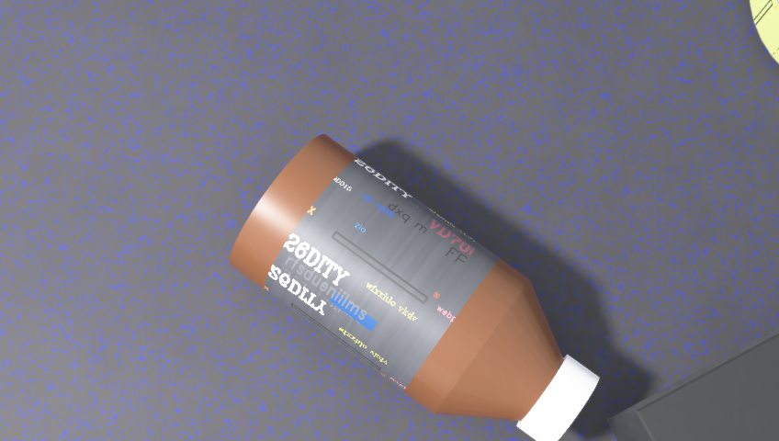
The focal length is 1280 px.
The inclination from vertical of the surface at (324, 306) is 38 degrees.
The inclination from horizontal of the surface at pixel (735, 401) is 0 degrees.
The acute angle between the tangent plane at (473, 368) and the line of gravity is 52 degrees.
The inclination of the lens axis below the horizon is 78 degrees.
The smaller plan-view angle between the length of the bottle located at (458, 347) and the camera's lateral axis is 36 degrees.
